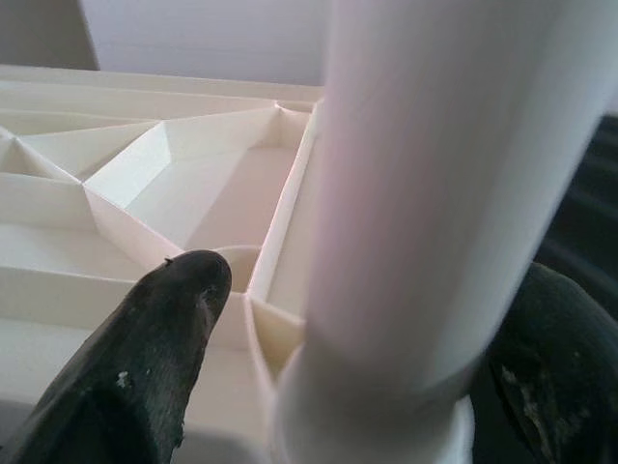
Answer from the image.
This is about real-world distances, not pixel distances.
Q: need distance the point at (497, 92) to the point at (173, 426)
Roughly is fine. Say it as you would aloud.
A: seven centimetres
Q: Depth check: is the point at (437, 400) in front of the point at (497, 92) from the camera's point of view? Answer yes or no.
A: no
Q: how far is the point at (529, 407) from the point at (456, 176) in real life
Roughly is fine. Say it as you would aloud.
A: four centimetres
Q: How far off is the point at (215, 319) from whoever took this picture? Roughly is fine. Say it as you would aloud.
A: nine centimetres
Q: Depth estimate for the point at (173, 426), please. Roughly is fine. Say it as you would aloud.
A: seven centimetres
Q: Can you estimate how far the point at (437, 400) is from the point at (421, 87)? Roughly is fine. Say it as you would aloud.
A: five centimetres
Q: Order the point at (529, 407) and the point at (421, 87) by distance to the camera: which is closest?
A: the point at (421, 87)
Q: What's the camera depth reading for the point at (456, 176)? Roughly is fine. Say it as you would aloud.
A: five centimetres
